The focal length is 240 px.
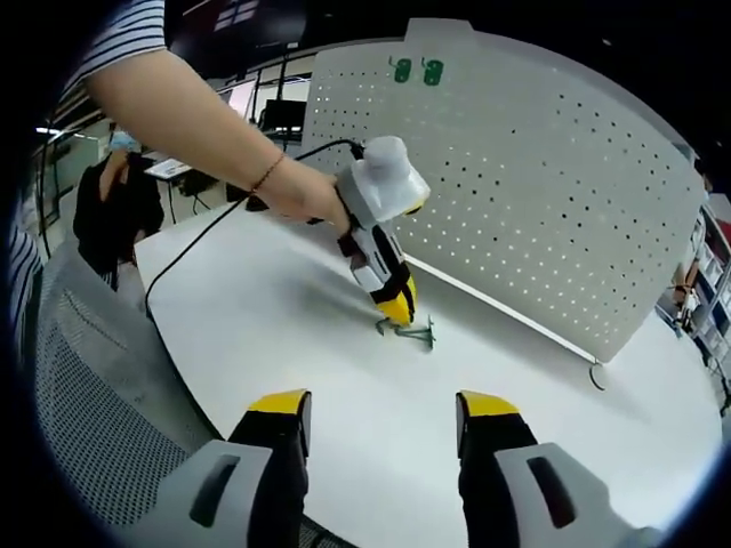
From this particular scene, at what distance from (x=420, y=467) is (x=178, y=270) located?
424mm

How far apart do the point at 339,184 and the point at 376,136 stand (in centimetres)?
19.6

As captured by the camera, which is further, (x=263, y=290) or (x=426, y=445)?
(x=263, y=290)

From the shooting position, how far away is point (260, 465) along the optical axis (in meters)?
0.048

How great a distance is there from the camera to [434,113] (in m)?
0.279

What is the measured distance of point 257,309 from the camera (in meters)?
0.271

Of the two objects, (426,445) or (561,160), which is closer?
(426,445)

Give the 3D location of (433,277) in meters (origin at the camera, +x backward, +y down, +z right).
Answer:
(-0.392, -0.004, 0.088)

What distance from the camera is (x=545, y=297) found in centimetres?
30.1

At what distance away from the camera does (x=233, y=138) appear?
0.157m

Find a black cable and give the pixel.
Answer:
[197, 239]

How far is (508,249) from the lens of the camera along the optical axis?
309 millimetres

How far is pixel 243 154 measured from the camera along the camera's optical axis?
6.74 inches

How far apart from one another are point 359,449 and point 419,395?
83 mm

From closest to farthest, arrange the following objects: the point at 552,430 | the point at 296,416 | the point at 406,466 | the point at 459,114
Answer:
the point at 296,416, the point at 406,466, the point at 552,430, the point at 459,114

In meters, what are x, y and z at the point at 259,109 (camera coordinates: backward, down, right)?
(-3.462, -3.423, -2.392)

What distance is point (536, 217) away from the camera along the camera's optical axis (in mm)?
266

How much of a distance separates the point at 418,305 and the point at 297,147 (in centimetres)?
223.9
